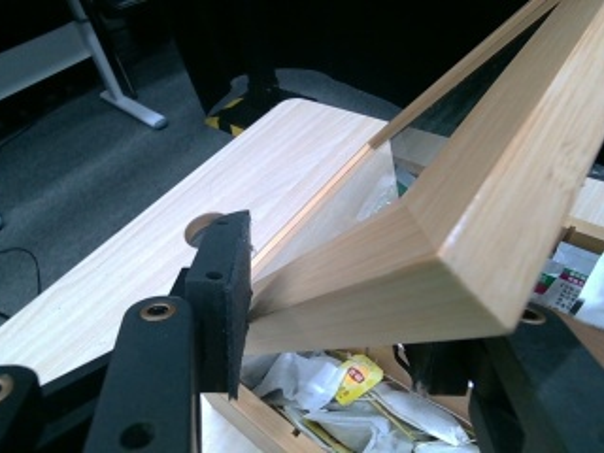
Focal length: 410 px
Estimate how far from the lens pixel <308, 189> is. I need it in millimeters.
440 mm or so.
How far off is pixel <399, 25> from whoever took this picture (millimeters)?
1161 mm from the camera.
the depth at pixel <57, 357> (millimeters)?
334 mm from the camera.
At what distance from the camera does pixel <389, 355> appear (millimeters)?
I'd estimate 238 mm.
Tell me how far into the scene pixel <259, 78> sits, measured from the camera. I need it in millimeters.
Approximately 1637 mm.
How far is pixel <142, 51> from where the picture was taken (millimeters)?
The depth is 2335 mm.
